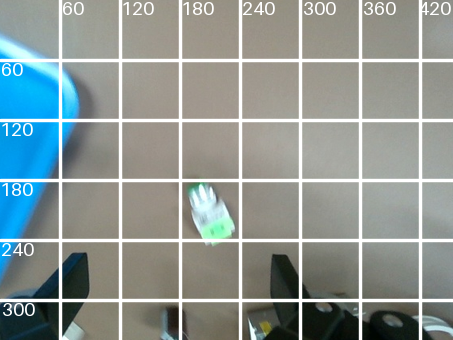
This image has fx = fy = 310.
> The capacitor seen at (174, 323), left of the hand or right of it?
left
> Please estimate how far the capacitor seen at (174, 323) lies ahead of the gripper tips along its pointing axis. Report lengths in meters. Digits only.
0.163
